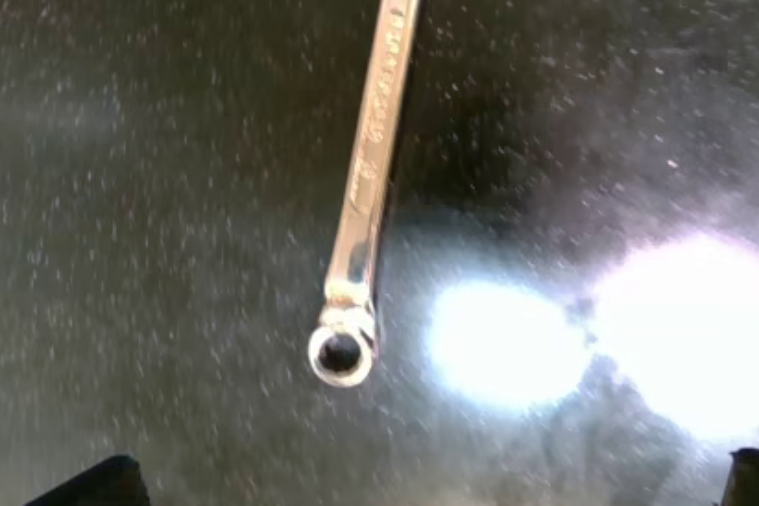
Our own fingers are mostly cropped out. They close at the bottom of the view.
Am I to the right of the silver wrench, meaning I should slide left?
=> Yes.
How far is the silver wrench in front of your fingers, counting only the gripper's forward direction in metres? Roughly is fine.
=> ~0.10 m.
